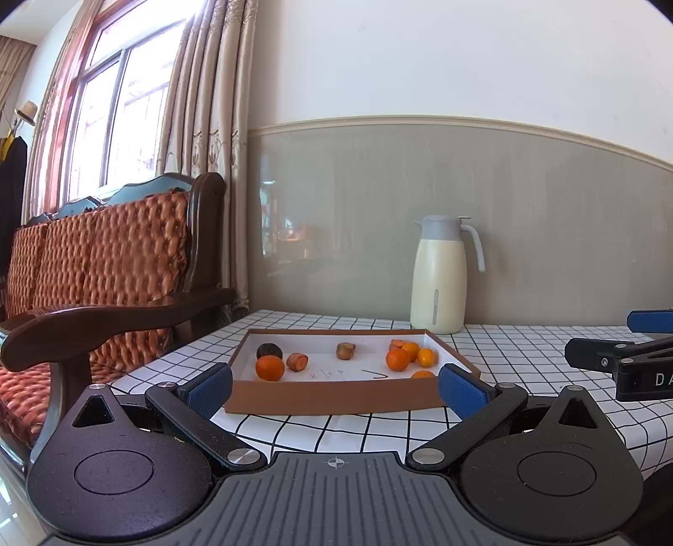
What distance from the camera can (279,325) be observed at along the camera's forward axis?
2.485ft

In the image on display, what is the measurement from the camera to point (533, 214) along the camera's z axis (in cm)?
72.4

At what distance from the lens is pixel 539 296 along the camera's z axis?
2.454ft

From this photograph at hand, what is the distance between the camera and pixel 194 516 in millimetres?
40

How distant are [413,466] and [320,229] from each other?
847 mm

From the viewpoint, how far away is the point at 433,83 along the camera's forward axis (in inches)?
29.50

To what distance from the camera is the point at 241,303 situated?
3.001 ft

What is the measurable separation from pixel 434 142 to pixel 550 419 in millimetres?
851

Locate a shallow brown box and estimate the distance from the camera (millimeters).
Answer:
(332, 397), 357 millimeters

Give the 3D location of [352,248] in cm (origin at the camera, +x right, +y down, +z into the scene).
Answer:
(4.5, -11.0, 86.3)

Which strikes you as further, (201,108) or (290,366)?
(201,108)

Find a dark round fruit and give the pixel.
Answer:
(269, 350)

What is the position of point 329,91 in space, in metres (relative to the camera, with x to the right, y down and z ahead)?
(-0.022, -0.605, 0.828)

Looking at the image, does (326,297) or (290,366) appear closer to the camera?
(290,366)

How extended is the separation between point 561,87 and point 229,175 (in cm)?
108.7

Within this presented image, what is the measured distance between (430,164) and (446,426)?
68.2 cm

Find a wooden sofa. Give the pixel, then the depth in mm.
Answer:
(104, 269), 818 mm

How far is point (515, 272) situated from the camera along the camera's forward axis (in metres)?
0.759

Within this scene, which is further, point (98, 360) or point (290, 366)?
point (98, 360)

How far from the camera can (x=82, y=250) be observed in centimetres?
88.0
